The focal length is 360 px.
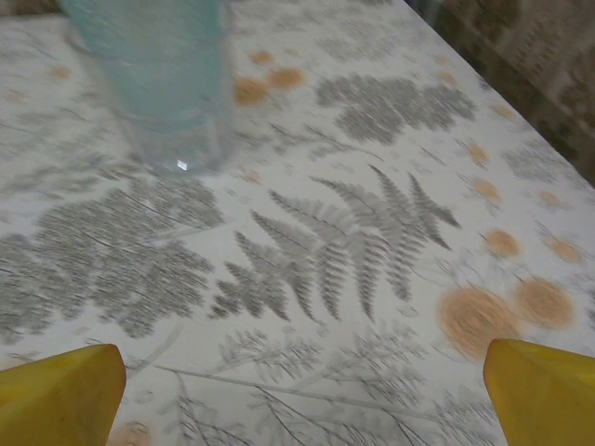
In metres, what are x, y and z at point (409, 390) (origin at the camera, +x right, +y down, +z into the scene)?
(0.051, 0.078, 0.167)

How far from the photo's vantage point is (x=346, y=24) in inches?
14.71

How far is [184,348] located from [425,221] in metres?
0.156

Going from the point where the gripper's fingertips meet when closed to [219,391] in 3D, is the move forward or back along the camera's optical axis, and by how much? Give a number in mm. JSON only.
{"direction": "forward", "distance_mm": 71}

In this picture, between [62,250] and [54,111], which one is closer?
[62,250]

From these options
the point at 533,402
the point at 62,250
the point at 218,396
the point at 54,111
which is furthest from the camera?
the point at 54,111

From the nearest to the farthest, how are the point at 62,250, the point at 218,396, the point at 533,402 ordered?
1. the point at 533,402
2. the point at 218,396
3. the point at 62,250

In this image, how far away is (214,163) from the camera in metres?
0.241

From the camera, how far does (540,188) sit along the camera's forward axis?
24.7 cm

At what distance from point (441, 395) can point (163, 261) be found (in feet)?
0.516

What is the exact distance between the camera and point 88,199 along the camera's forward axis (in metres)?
0.226

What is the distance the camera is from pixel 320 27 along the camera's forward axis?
0.368 metres

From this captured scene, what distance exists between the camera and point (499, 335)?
18.4cm

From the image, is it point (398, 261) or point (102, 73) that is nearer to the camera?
point (102, 73)

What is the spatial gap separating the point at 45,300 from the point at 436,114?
0.293 metres

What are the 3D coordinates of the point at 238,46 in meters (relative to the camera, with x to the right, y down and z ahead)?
(-0.058, -0.165, 0.340)

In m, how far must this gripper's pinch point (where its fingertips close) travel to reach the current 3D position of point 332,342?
0.090

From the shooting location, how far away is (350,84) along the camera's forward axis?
0.310m

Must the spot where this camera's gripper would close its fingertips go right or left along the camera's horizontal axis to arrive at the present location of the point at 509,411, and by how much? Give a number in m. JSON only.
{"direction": "right", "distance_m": 0.048}

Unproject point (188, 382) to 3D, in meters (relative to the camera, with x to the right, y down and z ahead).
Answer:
(-0.051, 0.073, 0.165)

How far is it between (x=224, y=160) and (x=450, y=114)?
184mm

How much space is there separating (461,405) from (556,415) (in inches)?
4.24

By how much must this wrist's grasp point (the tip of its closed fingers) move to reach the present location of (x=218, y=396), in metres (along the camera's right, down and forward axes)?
(-0.038, 0.043, 0.069)

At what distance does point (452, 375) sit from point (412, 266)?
0.060 metres

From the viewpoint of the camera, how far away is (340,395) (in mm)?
165

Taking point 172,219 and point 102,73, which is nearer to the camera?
point 102,73

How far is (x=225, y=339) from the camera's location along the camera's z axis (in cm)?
17.8
